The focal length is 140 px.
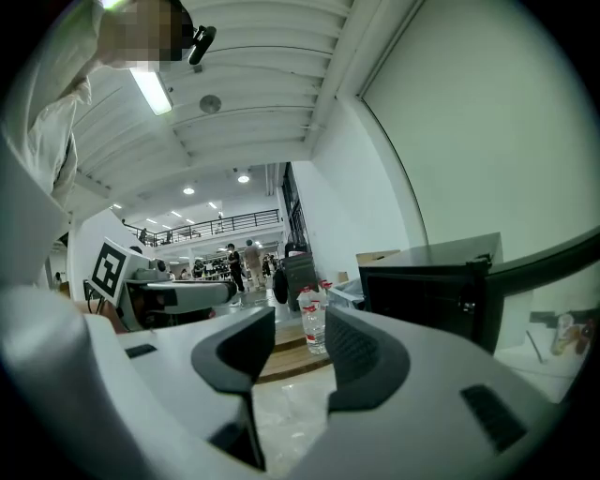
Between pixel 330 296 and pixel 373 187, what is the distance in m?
0.991

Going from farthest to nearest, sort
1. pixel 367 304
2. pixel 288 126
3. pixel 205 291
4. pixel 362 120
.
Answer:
pixel 288 126, pixel 362 120, pixel 367 304, pixel 205 291

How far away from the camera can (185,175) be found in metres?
1.742

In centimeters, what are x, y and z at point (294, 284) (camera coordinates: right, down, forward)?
(-5.7, 73.0, 206.1)

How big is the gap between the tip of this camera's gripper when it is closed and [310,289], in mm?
1742

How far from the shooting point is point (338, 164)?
4.938 feet

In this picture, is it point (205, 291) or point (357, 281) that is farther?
point (357, 281)

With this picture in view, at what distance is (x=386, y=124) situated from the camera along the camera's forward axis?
92.8 cm

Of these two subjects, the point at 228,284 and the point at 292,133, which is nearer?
the point at 228,284

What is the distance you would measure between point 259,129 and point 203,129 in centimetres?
74.4

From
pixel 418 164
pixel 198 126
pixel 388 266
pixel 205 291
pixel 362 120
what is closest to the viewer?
pixel 205 291

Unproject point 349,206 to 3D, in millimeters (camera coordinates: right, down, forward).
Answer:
(563, -330, 1498)

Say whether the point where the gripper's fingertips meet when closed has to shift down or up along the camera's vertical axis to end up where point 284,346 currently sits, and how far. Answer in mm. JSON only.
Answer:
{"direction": "down", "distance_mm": 1176}

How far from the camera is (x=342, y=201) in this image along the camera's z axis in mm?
1606

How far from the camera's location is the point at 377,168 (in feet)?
3.222

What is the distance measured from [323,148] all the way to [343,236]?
1231 mm

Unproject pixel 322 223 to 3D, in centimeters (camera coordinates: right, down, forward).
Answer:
(39.8, -20.9, 227.1)

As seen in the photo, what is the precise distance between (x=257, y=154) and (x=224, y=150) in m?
0.511

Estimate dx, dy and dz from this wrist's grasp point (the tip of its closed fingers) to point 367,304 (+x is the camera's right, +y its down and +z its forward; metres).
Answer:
(0.247, 0.182, 0.324)

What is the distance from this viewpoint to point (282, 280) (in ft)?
6.283

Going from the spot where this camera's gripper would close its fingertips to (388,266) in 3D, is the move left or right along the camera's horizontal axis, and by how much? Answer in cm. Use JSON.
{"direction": "right", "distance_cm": 25.0}

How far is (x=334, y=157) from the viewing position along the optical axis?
1564 mm

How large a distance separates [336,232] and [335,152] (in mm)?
1029

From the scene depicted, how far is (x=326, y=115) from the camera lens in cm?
143.6

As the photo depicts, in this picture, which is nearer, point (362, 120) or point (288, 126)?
point (362, 120)

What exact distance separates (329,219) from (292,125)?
58.80 inches

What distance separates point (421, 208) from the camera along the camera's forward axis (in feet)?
2.835
